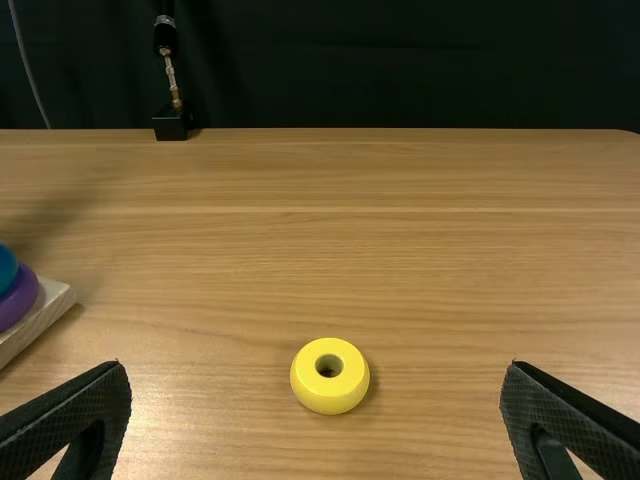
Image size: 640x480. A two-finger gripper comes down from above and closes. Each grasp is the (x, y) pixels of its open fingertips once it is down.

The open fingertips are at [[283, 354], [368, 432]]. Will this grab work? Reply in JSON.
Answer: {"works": true}

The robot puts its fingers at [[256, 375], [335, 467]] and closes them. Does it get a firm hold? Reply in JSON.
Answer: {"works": false, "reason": "slips"}

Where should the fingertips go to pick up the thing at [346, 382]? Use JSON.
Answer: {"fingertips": [[274, 381], [385, 386]]}

